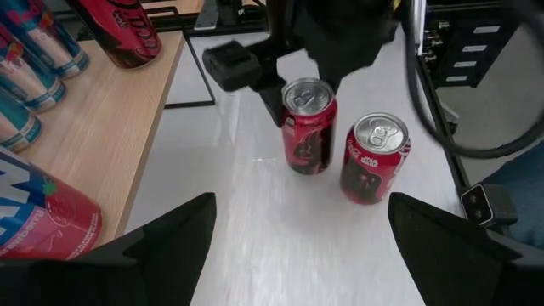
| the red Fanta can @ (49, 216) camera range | 0.16 m. |
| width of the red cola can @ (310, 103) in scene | 0.06 m. |
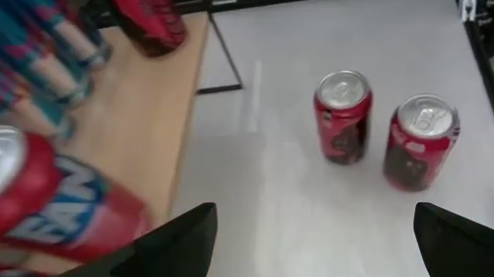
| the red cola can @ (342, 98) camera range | 0.33 m. |
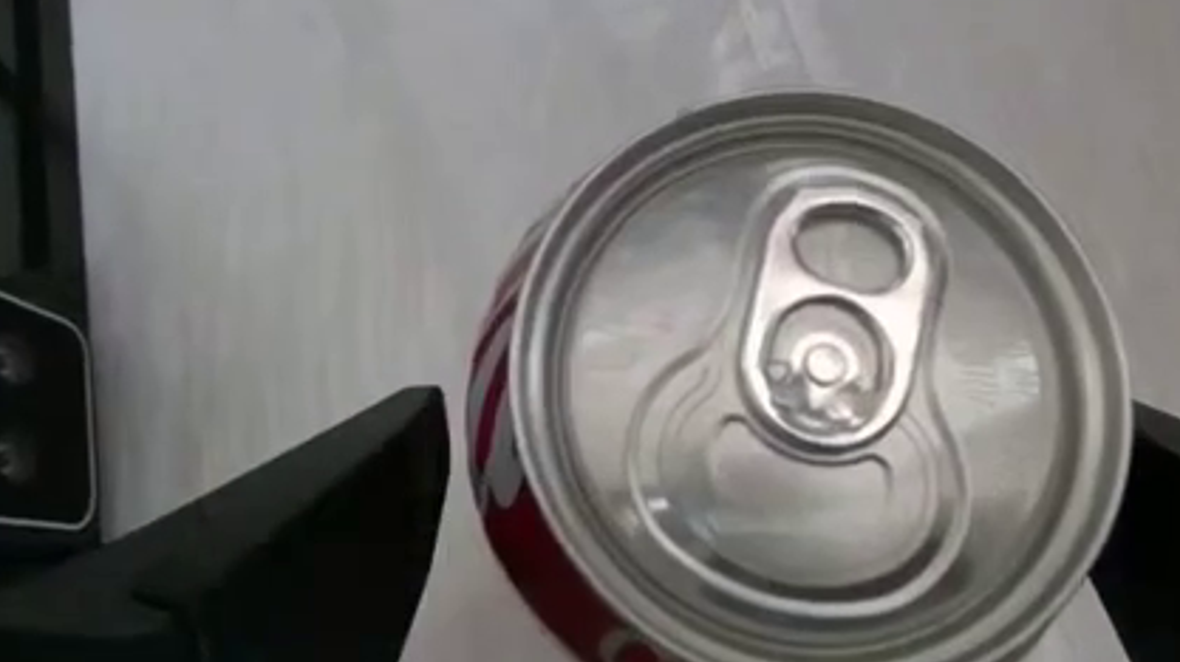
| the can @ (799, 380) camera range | 0.08 m. |
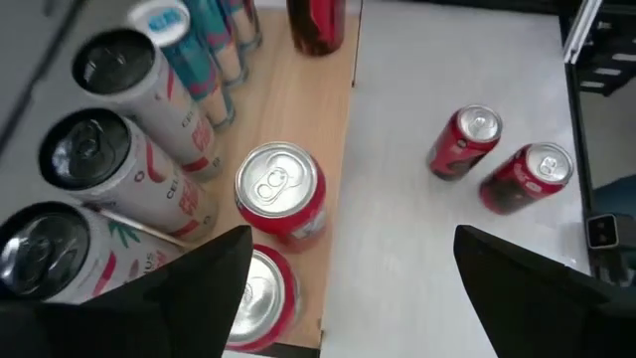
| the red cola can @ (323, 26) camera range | 0.35 m. |
